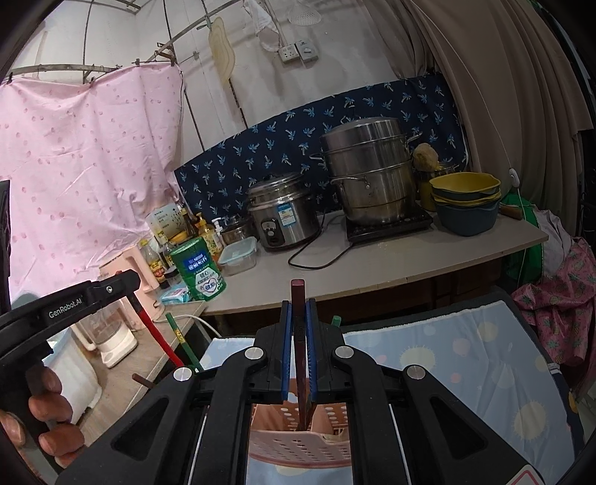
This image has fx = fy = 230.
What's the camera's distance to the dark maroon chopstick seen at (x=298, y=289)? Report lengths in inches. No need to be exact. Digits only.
5

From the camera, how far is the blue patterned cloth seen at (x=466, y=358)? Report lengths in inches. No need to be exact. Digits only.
11

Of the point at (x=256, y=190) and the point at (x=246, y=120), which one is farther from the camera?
point at (x=246, y=120)

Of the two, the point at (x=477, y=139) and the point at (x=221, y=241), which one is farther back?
point at (x=221, y=241)

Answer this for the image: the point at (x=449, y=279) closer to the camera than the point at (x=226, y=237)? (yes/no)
Yes

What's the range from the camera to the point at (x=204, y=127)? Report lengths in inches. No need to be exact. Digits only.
42

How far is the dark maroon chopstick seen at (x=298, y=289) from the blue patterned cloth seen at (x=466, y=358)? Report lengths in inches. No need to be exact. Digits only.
14

